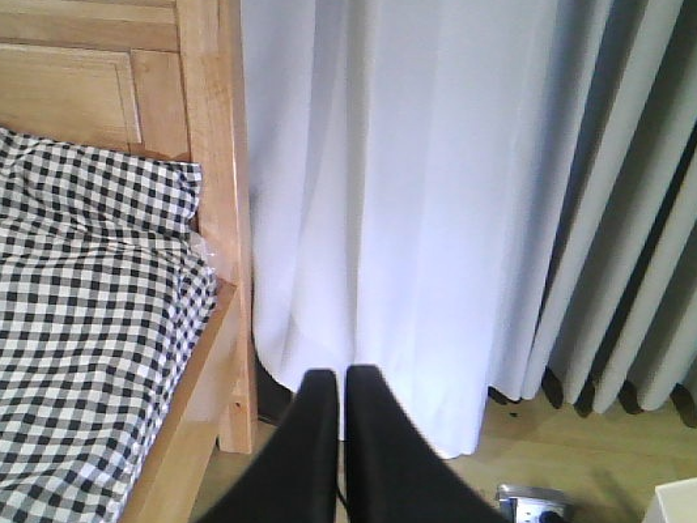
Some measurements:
Camera-to-surface at (372, 4) range?
Options: 1.644 meters | 0.796 meters
0.796 meters
When you look at this photo, can you tell me which of the two, the surface at (570, 400) or the surface at (527, 238), is positioned farther away from the camera that took it?
Options: the surface at (570, 400) | the surface at (527, 238)
the surface at (570, 400)
Would the surface at (454, 344) be farther from the viewpoint than the surface at (174, 356)?
Options: Yes | No
Yes
Camera-to-surface at (229, 225) range?
Options: 1.800 meters | 0.933 meters | 3.471 meters | 0.484 meters
0.933 meters
Please tell me the depth of the surface at (501, 237) as seen from the camera.
Options: 0.985 meters | 1.960 meters
0.985 meters
How far do you reckon the surface at (454, 344) is from the surface at (570, 400)?
Options: 0.394 meters | 0.642 meters
0.394 meters
